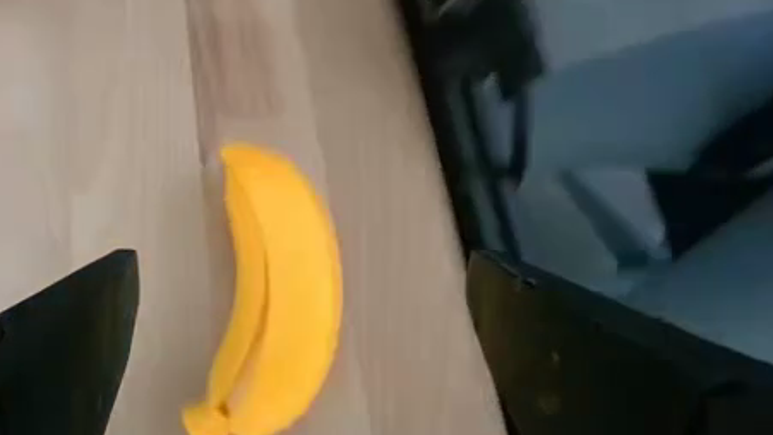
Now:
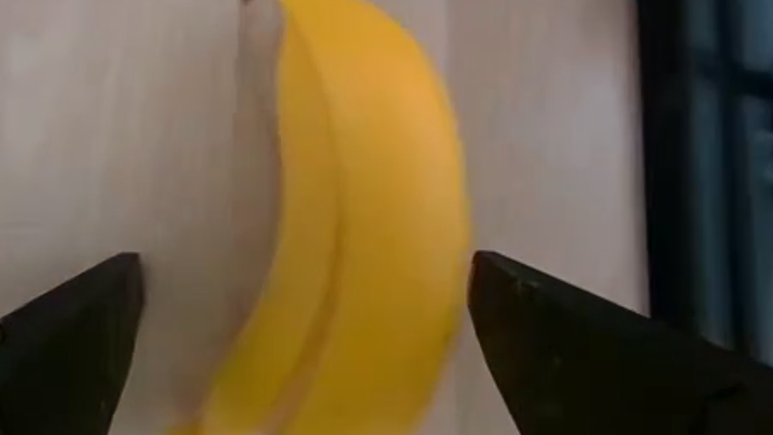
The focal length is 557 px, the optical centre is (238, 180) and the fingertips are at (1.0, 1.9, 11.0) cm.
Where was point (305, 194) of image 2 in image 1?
[252, 264]
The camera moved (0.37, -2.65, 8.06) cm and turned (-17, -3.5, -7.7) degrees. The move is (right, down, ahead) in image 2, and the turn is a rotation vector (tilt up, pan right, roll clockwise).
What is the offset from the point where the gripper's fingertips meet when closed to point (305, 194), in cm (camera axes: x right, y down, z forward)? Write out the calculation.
Same point in image 1: (252, 264)
Lens distortion: small
With the camera's turn undone = (252, 264) rotated by (17, 3.5, 7.7) degrees = (286, 101)
Disparity in y = 101 - 194 = -93 px
Pixels from centre = 101 - 180 = -79 px
Depth = (focal length × move down - pixels from centre × move ahead) / disparity = (557 × (-2.65) - (-79) × 8.06) / (-93) = (-1476.05 - (-636.74)) / (-93) = -839.31 / (-93) = 9.0 cm
Right of the camera = (x - centre x) × depth / focal length = (305 - 238) × 9.0 / 557 = 1.1 cm
Down from the camera = (y - centre y) × depth / focal length = (194 - 180) × 9.0 / 557 = 0.2 cm
Offset = (right, down, depth) - fingertips = (1.1, 0.2, 9.0) - (1.0, 1.9, 11.0) = (0.1, -1.7, -2.0) cm
Would closing now pinch that exact spot? no
